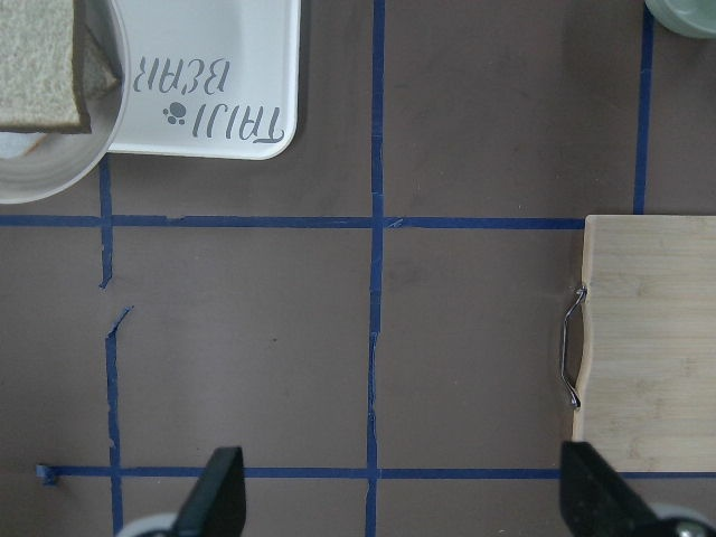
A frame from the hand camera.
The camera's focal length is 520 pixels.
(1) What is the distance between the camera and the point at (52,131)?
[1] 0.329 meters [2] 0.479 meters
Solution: [1]
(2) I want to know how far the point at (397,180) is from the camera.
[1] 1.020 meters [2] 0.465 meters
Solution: [2]
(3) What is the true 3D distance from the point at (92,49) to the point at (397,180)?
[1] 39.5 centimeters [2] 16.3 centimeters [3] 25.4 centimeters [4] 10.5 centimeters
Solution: [3]
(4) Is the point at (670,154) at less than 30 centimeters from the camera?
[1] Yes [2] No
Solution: [2]
